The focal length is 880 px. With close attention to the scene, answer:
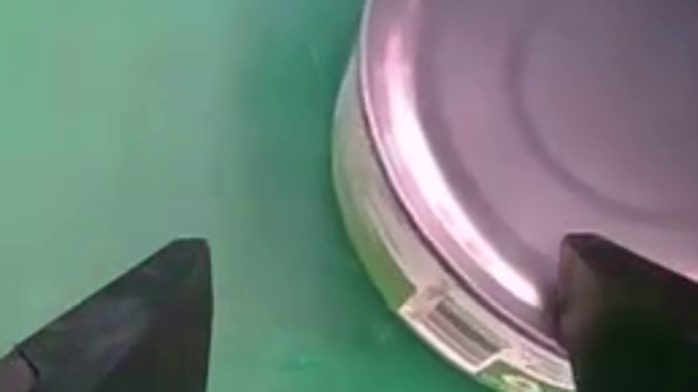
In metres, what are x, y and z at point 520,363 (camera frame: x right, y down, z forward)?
(0.023, 0.022, 0.119)

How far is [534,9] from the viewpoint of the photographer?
0.125 meters

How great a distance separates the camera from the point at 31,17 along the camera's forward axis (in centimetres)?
15.2

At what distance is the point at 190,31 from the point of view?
15.7 centimetres

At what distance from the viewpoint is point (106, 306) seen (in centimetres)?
8.4

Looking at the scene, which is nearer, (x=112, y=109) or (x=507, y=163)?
(x=507, y=163)

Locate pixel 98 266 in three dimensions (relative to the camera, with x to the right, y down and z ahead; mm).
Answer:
(-40, 11, 139)

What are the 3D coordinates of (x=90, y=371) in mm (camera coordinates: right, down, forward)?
(-21, 14, 70)

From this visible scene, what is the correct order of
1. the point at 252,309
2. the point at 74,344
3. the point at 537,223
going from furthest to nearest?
1. the point at 252,309
2. the point at 537,223
3. the point at 74,344

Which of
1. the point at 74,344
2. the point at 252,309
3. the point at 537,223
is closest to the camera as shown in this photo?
the point at 74,344

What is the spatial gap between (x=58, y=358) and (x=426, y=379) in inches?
3.14

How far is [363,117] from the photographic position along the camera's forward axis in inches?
4.68

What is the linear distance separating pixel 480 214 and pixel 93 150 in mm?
67

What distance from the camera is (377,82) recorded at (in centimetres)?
12.0

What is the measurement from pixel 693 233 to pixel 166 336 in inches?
2.97

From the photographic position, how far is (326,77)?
0.159 meters

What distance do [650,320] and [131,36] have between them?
0.105m

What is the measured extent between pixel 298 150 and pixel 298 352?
1.37 inches

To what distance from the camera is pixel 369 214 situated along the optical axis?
0.411 ft

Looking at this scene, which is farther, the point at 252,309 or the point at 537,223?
the point at 252,309

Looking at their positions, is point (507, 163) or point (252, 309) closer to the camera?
point (507, 163)

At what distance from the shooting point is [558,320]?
113mm
